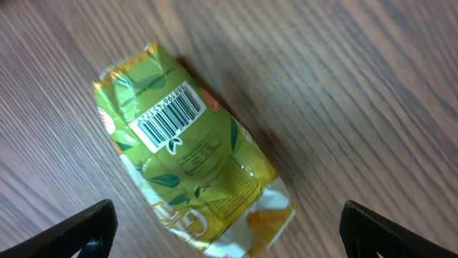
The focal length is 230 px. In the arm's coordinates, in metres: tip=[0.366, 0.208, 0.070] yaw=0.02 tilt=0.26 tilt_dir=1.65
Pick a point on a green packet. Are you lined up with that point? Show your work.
Green packet: pixel (202, 173)
Going straight down, the gripper lands at: (227, 182)
Offset right in the image ≈ -0.014 m
Offset up in the image ≈ 0.005 m
Image right, in the arm's axes = (cos(yaw), sin(yaw)) = (cos(0.02), sin(0.02)) = (1.000, 0.020)
Image up, in the arm's axes = (-sin(yaw), cos(yaw)) = (-0.020, 1.000)
Move = offset right × image right + offset up × image up = -0.014 × (1.000, 0.020) + 0.005 × (-0.020, 1.000) = (-0.014, 0.005) m
Goal = tip + move = (0.366, 0.208) + (-0.014, 0.005) = (0.352, 0.213) m
Length of the move = √((-0.014)² + 0.005²) = 0.015 m
Lined up (within 0.02 m)? 0.015 < 0.02, so yes
